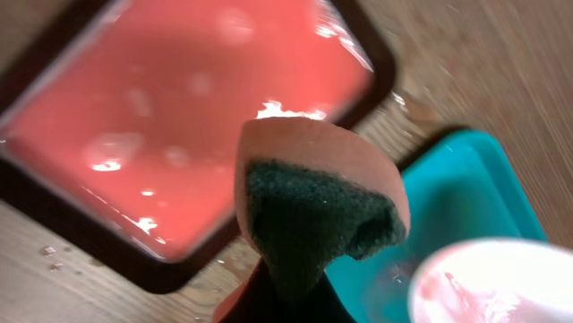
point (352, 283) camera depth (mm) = 322
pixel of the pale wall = Not found.
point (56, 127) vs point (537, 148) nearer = point (56, 127)
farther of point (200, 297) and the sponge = point (200, 297)
